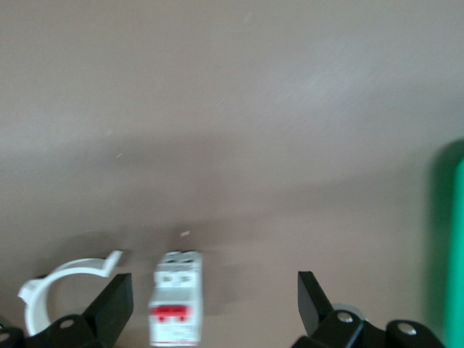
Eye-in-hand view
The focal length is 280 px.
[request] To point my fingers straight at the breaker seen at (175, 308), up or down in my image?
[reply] down
